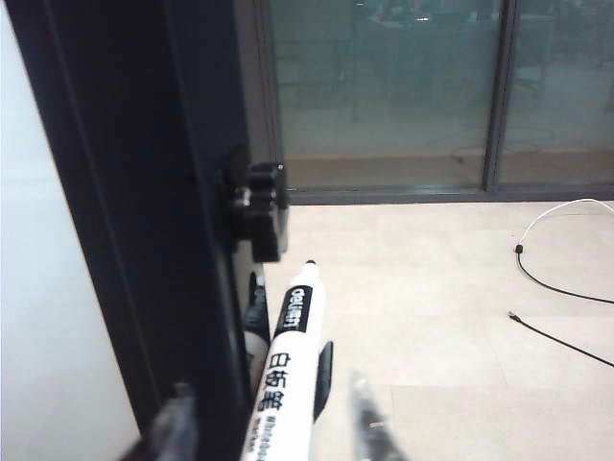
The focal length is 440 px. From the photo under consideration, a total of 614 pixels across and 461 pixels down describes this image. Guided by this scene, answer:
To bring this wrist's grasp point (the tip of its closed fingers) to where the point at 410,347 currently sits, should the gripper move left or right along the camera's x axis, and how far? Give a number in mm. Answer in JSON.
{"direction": "right", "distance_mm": 299}

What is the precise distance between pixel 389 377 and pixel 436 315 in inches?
12.62

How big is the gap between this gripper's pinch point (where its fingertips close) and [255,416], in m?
0.010

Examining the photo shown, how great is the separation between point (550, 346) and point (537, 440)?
0.352m

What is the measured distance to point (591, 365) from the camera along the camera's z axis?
119.9 cm

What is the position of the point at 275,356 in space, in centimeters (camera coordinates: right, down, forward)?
(-1.0, 3.5, 11.8)

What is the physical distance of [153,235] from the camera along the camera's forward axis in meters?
0.084

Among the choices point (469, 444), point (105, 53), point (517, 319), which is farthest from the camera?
point (517, 319)

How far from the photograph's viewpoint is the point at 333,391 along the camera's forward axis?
116.6 cm

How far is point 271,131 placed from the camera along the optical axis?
6.617ft

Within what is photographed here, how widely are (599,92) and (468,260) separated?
971 millimetres

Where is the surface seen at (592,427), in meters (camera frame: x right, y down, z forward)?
(0.660, 0.468, 1.026)

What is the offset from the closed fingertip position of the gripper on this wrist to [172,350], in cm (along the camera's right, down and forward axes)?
(-2.2, -1.0, 0.2)

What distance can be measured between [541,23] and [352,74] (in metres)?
0.786

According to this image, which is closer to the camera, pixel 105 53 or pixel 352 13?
pixel 105 53

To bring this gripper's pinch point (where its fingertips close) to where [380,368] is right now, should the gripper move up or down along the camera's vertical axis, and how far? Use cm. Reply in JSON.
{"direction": "down", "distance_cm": 35.4}

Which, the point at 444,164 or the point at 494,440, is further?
the point at 444,164

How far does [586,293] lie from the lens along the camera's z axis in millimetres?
1487

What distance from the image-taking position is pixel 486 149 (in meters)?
2.031

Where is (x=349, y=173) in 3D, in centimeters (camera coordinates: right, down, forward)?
(18.2, -27.3, 213.2)

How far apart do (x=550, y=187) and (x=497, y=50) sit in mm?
704

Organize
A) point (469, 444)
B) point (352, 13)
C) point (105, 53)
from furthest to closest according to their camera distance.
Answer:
point (352, 13) > point (469, 444) > point (105, 53)

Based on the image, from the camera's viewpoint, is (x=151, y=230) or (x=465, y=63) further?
(x=465, y=63)

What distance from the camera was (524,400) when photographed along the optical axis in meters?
1.106

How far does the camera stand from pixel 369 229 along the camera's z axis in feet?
6.465

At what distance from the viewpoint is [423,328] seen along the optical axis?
1.365 m

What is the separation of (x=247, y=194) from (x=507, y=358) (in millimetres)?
1334
